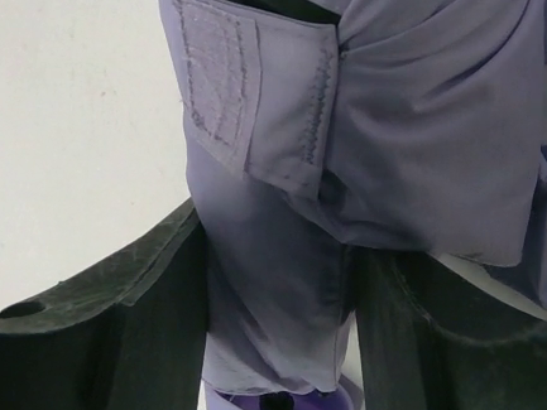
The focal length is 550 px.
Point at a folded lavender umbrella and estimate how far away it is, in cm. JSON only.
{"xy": [356, 63], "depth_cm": 10.0}
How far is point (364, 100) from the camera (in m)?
0.102
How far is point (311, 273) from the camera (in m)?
0.120
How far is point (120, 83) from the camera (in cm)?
22.2
